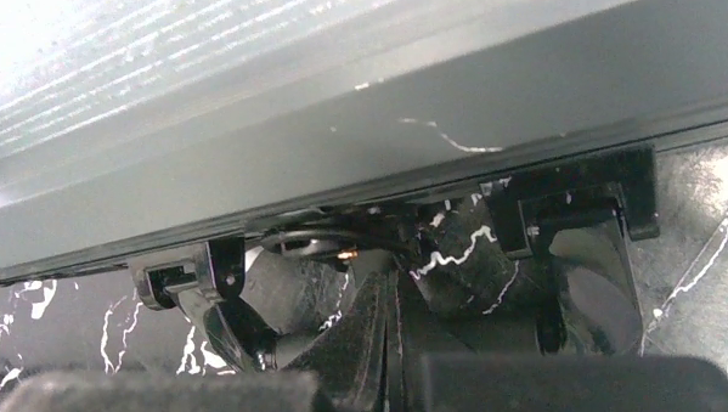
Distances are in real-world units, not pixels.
Prompt: Checking: how far is point (27, 227) from point (212, 207)? Tell me briefly.
Response: It's about 0.048 meters.

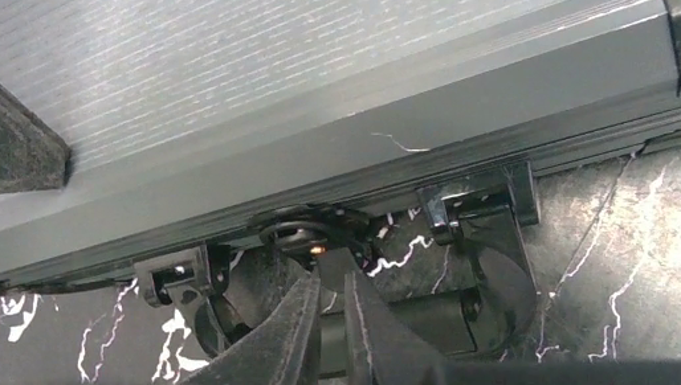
Prompt: Checking: how far is point (309, 225) from point (126, 216)? Tell me briefly.
Response: It's about 0.055 meters.

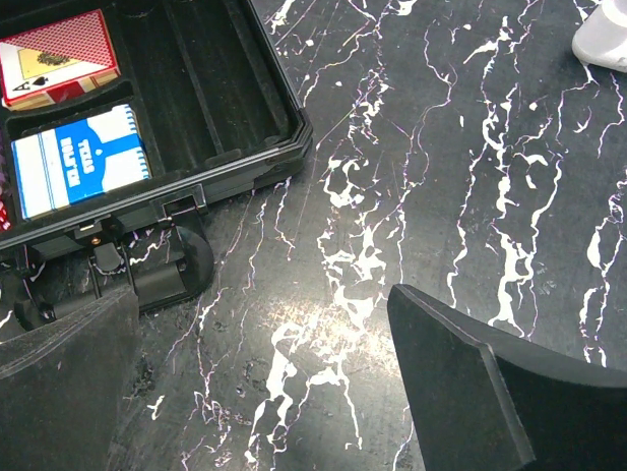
Prompt: Checking: how far is point (350, 116) from point (249, 387)? Tell me briefly.
Response: It's about 0.220 meters.

